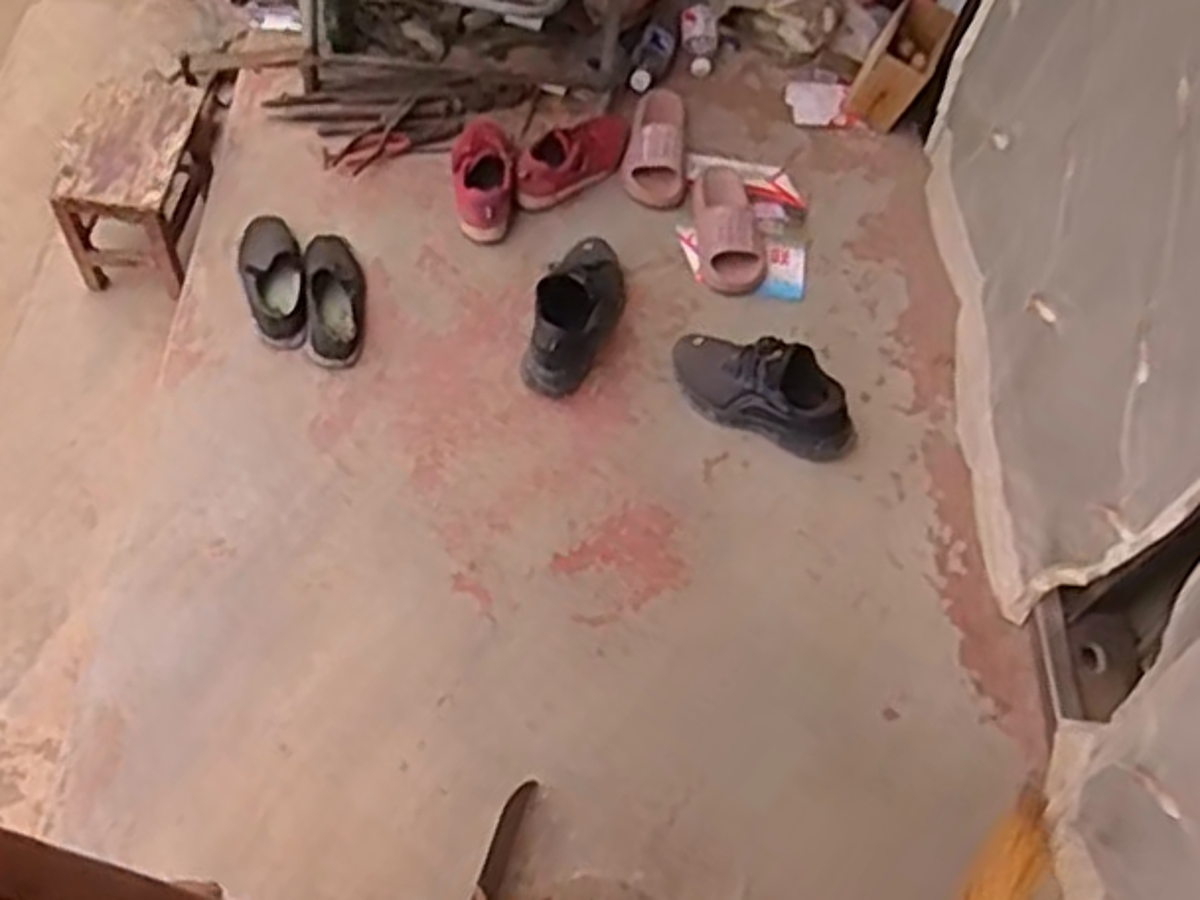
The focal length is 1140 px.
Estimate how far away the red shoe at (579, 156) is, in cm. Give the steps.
Edge pixels: (515, 190), (629, 124)
True size across the line of sight: about 21.4 cm
Apparent size = sqrt((629 - 515)^2 + (190 - 124)^2) = 132 px
Distance from the camera = focal length * true size / apparent size = 1140 * 21.4 / 132 = 184.8 cm
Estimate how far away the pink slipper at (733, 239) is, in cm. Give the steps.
Edge pixels: (720, 165), (736, 296)
True size across the line of sight: about 21.1 cm
Apparent size = sqrt((736 - 720)^2 + (296 - 165)^2) = 132 px
Distance from the camera = focal length * true size / apparent size = 1140 * 21.1 / 132 = 182.2 cm
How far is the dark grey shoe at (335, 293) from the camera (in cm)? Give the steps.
Edge pixels: (333, 233), (338, 368)
True size across the line of sight: about 20.0 cm
Apparent size = sqrt((338 - 333)^2 + (368 - 233)^2) = 135 px
Distance from the camera = focal length * true size / apparent size = 1140 * 20.0 / 135 = 168.9 cm
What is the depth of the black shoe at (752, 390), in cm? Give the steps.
Edge pixels: (672, 352), (853, 426)
True size across the line of sight: about 27.8 cm
Apparent size = sqrt((853 - 672)^2 + (426 - 352)^2) = 196 px
Distance from the camera = focal length * true size / apparent size = 1140 * 27.8 / 196 = 161.7 cm
